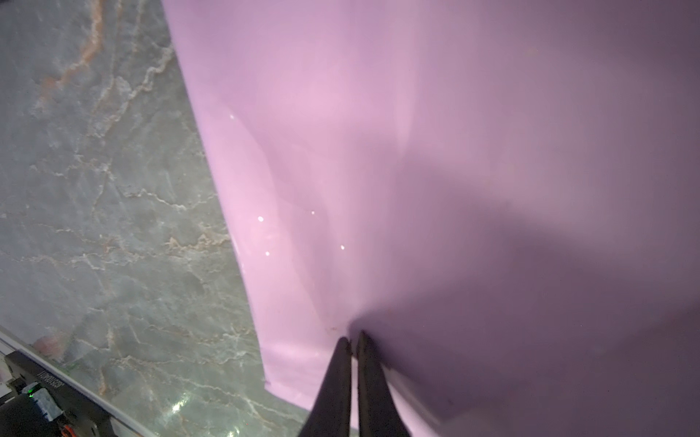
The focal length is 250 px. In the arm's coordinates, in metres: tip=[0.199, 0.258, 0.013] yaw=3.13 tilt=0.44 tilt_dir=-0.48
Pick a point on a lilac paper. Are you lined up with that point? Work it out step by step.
Lilac paper: pixel (441, 172)
Going straight down, the gripper lands at: (353, 345)
Offset right in the image ≈ 0.027 m
Offset up in the image ≈ 0.066 m
Image right, in the arm's axes = (cos(yaw), sin(yaw)) = (cos(3.13), sin(3.13)) = (-1.000, 0.012)
Image up, in the arm's axes = (-sin(yaw), cos(yaw)) = (-0.012, -1.000)
Move = offset right × image right + offset up × image up = 0.027 × (-1.000, 0.012) + 0.066 × (-0.012, -1.000) = (-0.028, -0.066) m
Target = tip + move = (0.199, 0.258) + (-0.028, -0.066) = (0.171, 0.192) m
Length of the move = √((-0.028)² + (-0.066)²) = 0.072 m
Lined up (within 0.02 m)? 0.072 ≥ 0.02, so no
